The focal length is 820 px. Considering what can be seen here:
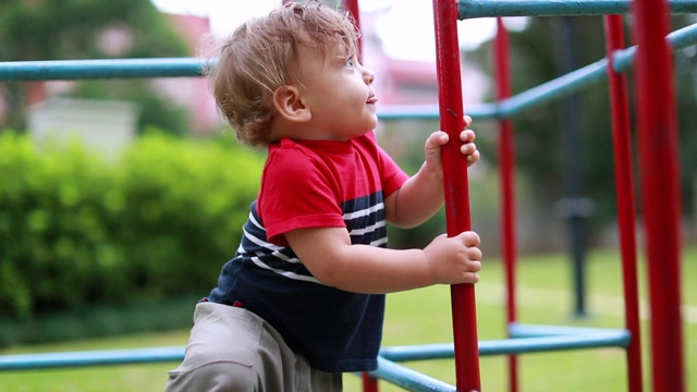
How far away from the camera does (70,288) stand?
5.05 m

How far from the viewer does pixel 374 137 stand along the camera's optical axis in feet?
4.58

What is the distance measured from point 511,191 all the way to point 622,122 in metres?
0.70

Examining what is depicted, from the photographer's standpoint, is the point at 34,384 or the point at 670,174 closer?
the point at 670,174

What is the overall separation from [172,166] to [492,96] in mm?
9124

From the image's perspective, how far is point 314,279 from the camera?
47.9 inches

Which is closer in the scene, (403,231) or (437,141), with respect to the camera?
(437,141)

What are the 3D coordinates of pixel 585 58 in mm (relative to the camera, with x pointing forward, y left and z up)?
(13172, -3804, 2213)

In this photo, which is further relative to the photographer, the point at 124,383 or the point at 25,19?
the point at 25,19

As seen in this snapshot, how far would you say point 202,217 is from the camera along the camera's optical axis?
5.60 m

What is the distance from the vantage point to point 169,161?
559 centimetres

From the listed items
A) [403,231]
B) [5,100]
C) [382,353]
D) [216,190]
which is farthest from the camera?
[403,231]

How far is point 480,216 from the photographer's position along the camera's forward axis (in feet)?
43.4

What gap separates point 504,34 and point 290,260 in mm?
1370

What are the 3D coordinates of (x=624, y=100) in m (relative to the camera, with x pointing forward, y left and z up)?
(1.62, -0.55, 0.19)

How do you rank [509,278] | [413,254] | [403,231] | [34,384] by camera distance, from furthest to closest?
[403,231] → [34,384] → [509,278] → [413,254]

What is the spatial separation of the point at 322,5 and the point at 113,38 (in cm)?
1043

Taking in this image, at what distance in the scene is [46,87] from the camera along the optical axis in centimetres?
1159

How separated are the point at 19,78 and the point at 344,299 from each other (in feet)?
2.58

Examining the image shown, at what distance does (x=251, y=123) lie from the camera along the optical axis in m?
1.22

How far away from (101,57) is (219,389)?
9850mm

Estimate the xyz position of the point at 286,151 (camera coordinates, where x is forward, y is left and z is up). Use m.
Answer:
(1.16, 0.09, 0.06)

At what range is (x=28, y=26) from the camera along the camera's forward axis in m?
9.94
